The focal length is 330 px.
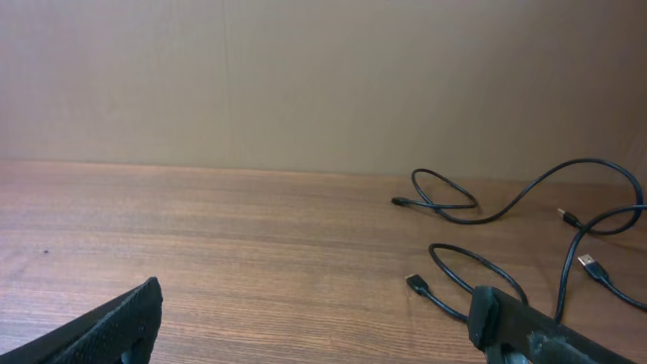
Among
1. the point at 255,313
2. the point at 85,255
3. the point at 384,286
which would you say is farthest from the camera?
the point at 85,255

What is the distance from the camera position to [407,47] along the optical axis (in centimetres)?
53.8

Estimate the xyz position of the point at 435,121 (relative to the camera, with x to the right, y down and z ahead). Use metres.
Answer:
(0.206, -0.106, 0.587)

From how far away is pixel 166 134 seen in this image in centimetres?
64.0

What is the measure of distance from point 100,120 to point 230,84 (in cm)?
28.2

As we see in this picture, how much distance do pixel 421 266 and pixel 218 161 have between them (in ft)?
1.443

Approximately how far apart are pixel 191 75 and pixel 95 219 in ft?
0.945

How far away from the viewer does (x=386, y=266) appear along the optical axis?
395 millimetres

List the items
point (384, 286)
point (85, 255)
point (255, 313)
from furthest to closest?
point (85, 255) > point (384, 286) > point (255, 313)

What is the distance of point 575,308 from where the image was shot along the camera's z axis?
335 mm

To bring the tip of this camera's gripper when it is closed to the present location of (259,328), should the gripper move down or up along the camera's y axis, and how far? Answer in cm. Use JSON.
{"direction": "down", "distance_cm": 10.5}

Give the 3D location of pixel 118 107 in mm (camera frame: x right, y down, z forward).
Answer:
(-387, -141, 624)

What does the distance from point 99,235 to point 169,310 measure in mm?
198

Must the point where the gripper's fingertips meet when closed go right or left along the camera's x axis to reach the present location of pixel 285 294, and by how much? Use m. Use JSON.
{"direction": "left", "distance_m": 0.037}

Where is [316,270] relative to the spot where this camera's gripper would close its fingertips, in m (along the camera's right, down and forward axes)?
(-0.004, 0.070, 0.291)

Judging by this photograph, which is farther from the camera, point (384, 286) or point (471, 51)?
point (471, 51)

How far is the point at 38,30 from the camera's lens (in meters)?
0.576

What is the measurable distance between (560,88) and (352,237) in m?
0.438

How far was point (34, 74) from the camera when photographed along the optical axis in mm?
611

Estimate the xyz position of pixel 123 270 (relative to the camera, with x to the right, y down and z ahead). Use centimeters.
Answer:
(-23.1, 10.5, 38.2)

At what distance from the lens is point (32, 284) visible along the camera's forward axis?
358 millimetres

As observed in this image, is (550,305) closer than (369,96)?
Yes

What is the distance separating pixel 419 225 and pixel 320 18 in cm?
36.2

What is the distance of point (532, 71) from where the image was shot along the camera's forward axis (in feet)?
1.761

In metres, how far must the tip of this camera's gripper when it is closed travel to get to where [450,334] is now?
0.268

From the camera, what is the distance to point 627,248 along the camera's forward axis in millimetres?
434

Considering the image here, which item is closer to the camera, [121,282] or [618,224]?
[121,282]
